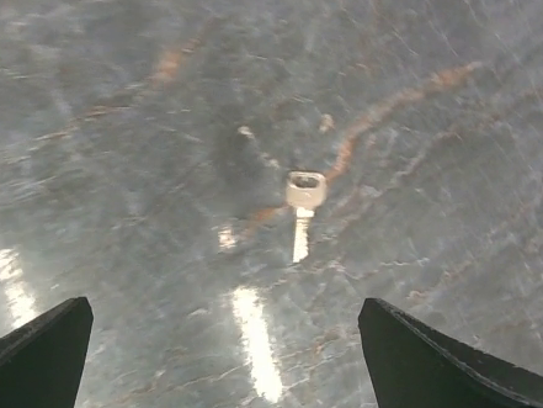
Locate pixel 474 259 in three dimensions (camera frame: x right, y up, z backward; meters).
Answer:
(0.125, -0.035, -0.306)

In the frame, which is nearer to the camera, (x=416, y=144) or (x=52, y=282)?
(x=52, y=282)

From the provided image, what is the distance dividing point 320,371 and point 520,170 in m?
0.174

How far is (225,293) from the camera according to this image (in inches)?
10.99

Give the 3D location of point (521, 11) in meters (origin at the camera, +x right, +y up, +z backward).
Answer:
(0.148, 0.114, -0.307)

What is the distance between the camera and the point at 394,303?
0.978 ft

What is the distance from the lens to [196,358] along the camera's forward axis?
27.7 centimetres

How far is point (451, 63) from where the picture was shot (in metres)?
0.300

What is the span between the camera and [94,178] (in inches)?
10.41

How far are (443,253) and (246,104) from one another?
0.491ft

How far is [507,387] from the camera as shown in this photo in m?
0.081

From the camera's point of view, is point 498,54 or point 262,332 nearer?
point 262,332

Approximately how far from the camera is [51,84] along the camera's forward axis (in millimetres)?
259

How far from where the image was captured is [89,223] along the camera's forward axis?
264 millimetres

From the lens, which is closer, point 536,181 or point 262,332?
point 262,332

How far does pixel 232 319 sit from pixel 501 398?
217mm

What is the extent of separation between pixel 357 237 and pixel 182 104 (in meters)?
0.128

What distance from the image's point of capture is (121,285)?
0.268 meters

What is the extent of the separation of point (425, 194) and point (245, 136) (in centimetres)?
11.4

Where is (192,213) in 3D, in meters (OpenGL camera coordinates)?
(-0.045, -0.006, -0.275)

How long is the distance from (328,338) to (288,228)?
0.071 metres
